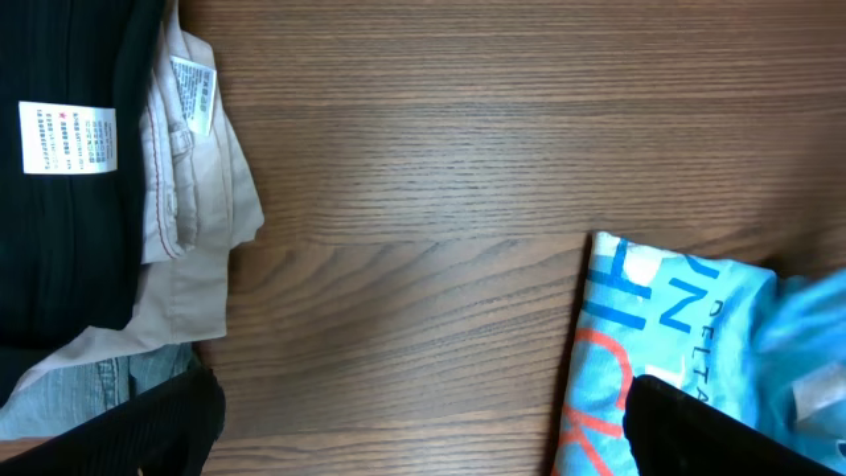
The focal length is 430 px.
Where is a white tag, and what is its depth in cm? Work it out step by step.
Pixel: (69, 132)
Opposite edges: (68, 106), (68, 173)
Span in pixels = 173 − 106 = 67 px
True span ≈ 2.5 cm
Depth = focal length × true span ÷ span in pixels = 430 × 2.5 ÷ 67 = 16.0 cm
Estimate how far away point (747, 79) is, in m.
0.305
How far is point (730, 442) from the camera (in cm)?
6.5
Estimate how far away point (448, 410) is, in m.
0.292
